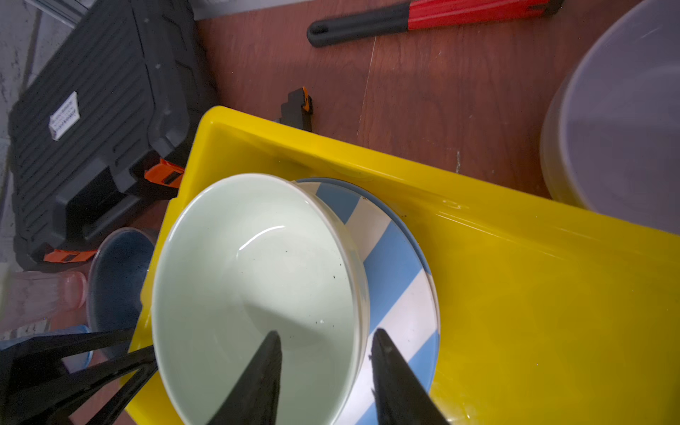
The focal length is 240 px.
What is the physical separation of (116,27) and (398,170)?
0.390m

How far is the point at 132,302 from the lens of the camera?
312 mm

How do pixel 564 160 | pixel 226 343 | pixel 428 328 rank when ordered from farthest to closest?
1. pixel 226 343
2. pixel 428 328
3. pixel 564 160

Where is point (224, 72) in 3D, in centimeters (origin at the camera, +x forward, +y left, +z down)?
(32.7, 13.9, -17.3)

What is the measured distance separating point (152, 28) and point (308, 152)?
0.268 metres

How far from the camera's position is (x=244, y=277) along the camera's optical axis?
202 millimetres

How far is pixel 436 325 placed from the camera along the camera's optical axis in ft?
0.528

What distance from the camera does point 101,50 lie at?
1.001 ft

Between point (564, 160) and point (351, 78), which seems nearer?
point (564, 160)

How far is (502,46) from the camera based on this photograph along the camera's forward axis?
20.4 cm

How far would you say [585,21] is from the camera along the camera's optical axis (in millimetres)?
184

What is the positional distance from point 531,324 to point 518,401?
0.054 meters

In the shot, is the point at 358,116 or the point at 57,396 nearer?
the point at 57,396

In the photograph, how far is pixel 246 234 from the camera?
0.197 metres

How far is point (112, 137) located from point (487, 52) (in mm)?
399

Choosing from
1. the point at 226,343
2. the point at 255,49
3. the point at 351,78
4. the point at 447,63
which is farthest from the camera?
the point at 255,49

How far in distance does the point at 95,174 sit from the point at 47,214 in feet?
0.334

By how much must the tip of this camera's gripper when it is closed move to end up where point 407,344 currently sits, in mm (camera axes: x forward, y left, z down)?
(73, -59, 40)

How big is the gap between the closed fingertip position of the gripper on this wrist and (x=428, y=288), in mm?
101

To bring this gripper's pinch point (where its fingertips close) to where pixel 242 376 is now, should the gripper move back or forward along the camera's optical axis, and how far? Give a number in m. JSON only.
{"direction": "back", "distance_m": 0.025}

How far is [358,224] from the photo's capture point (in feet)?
0.622

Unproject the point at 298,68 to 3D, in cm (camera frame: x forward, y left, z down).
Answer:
(28.2, 3.3, -15.4)

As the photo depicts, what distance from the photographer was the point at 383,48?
24.5cm

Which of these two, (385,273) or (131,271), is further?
(131,271)

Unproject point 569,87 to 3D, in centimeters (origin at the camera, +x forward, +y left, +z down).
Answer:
(13.5, -13.8, -6.4)

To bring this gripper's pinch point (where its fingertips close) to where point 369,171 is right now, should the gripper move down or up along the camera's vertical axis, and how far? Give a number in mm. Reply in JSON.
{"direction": "up", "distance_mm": 70}

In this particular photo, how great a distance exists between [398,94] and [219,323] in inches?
9.88
